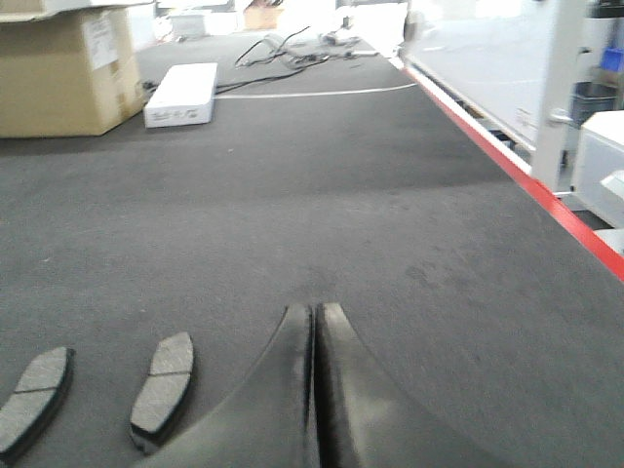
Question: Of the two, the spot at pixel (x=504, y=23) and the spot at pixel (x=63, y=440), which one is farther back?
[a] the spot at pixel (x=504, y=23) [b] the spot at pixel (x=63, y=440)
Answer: [a] the spot at pixel (x=504, y=23)

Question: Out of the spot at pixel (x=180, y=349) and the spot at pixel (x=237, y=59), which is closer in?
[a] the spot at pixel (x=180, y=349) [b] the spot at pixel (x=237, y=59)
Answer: [a] the spot at pixel (x=180, y=349)

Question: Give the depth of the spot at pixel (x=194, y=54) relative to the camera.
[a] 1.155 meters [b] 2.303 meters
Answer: [b] 2.303 meters

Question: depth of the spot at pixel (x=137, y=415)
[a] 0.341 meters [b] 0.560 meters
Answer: [a] 0.341 meters

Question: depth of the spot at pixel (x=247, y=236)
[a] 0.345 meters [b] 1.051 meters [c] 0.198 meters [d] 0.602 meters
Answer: [d] 0.602 meters

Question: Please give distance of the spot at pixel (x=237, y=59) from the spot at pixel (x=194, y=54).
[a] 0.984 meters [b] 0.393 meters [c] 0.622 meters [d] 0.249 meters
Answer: [b] 0.393 meters

